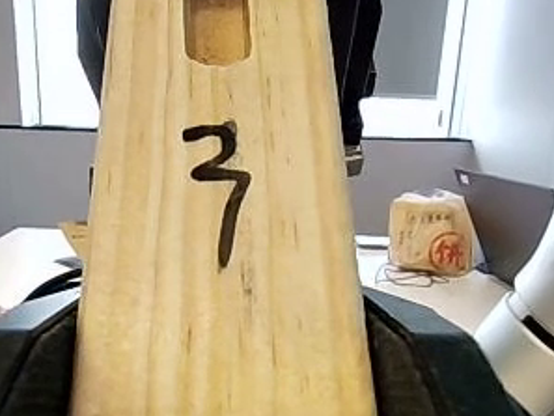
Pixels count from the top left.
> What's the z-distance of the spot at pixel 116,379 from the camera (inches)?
Approximately 2.8 inches.
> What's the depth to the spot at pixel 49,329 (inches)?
Somewhere near 2.9 inches.
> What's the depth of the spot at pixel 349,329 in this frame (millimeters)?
That's 77 millimeters.
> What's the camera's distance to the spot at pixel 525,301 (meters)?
Roughly 0.296 meters from the viewpoint.
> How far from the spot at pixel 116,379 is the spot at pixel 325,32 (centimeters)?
7.0 centimeters or so.
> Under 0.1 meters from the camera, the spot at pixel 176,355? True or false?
True.
